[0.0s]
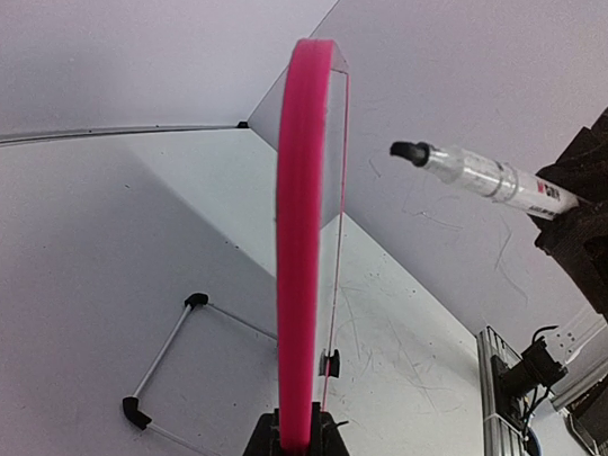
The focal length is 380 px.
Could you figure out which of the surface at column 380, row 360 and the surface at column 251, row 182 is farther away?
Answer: surface at column 251, row 182
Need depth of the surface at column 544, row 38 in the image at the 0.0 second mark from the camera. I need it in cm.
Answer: 61.8
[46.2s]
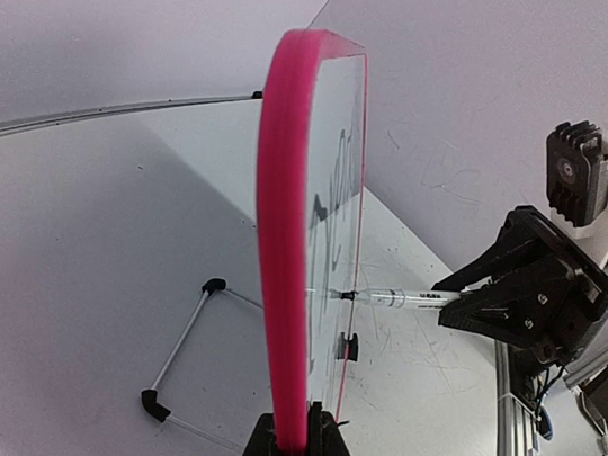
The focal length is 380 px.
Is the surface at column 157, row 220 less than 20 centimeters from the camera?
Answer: no
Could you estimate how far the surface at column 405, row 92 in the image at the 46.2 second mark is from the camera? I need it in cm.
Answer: 73.1
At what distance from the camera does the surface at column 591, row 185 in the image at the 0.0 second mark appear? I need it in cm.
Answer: 10.6
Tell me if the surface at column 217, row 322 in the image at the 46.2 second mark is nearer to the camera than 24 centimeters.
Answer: no
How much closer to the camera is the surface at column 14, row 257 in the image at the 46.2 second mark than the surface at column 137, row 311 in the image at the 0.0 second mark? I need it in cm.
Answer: 6.8
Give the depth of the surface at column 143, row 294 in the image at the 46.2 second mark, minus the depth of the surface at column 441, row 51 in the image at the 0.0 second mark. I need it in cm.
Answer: -40.0
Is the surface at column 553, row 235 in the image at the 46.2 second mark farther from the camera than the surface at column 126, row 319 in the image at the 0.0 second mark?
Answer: no
